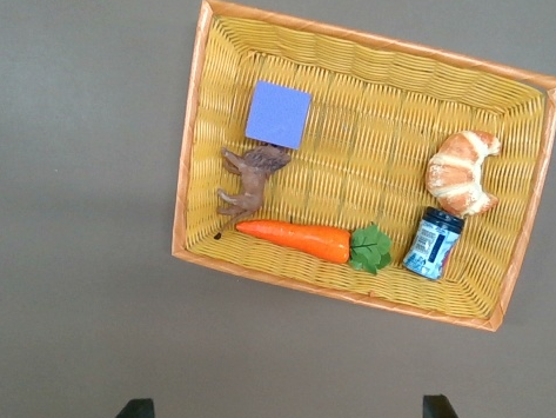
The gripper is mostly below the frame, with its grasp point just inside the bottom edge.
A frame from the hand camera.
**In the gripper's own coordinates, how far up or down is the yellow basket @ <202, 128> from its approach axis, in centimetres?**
Up by 14.0 cm

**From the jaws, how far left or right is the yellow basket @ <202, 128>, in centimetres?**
Left by 11.7 cm

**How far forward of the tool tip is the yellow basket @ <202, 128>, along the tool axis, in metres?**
~0.362 m

